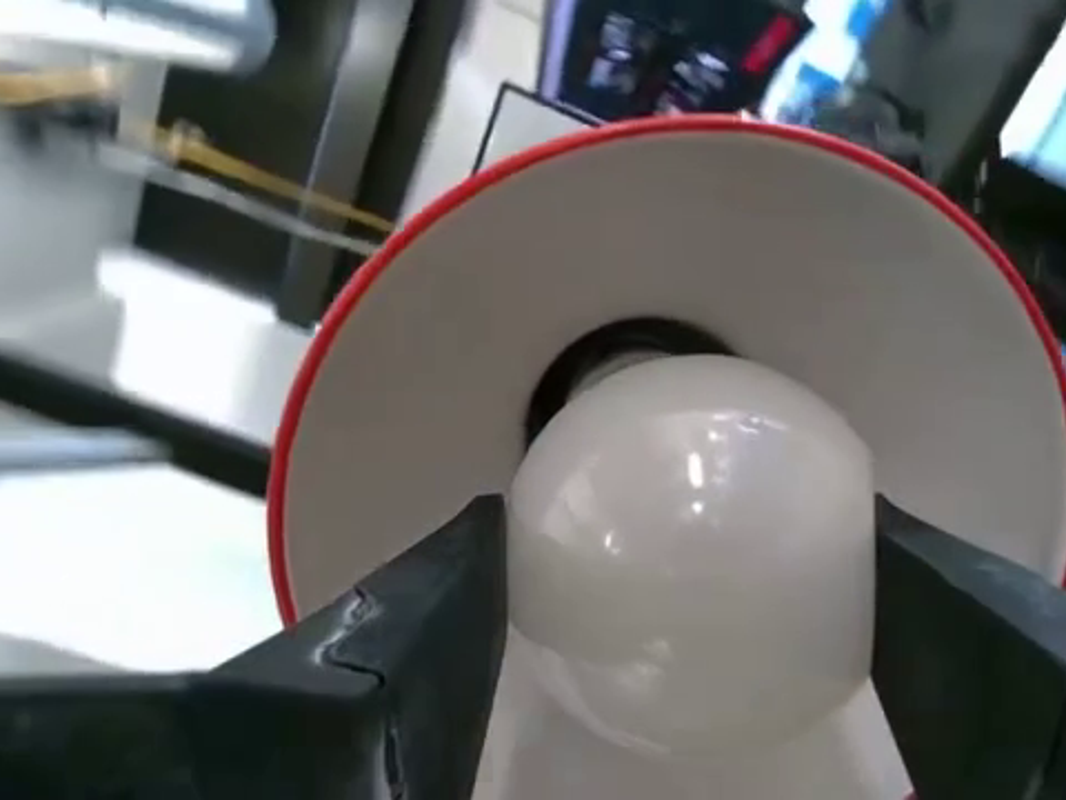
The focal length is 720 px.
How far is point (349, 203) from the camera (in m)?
2.930
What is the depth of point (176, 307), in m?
3.137
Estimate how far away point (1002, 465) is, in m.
0.131
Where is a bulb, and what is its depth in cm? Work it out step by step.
Location: (691, 503)
Endpoints: (691, 356), (691, 754)
Size in pixels = 754 - 356 = 398 px
True size: about 5.5 cm
Distance = focal length * true size / size in pixels = 720 * 5.5 / 398 = 9.9 cm
